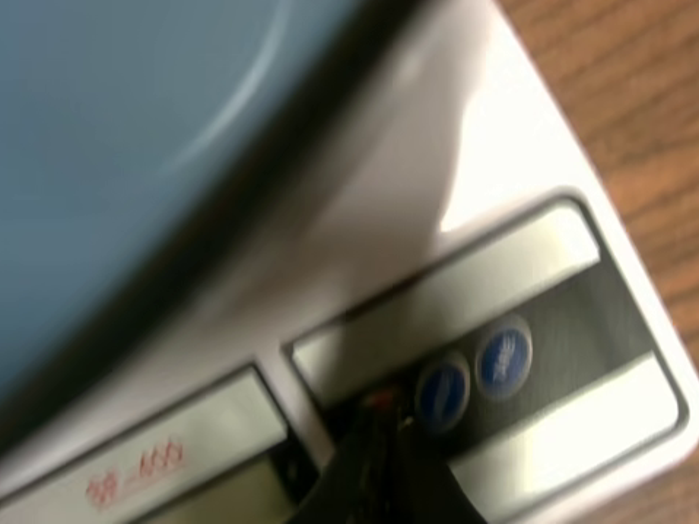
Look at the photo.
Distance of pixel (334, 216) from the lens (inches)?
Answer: 3.8 inches
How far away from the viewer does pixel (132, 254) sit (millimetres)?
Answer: 109 millimetres
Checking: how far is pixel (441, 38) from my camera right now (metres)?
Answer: 0.095 metres
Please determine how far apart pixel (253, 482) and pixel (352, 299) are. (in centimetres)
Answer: 4.4 centimetres
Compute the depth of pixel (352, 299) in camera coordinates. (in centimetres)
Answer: 9.7 centimetres
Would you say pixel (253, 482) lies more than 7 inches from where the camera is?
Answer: no
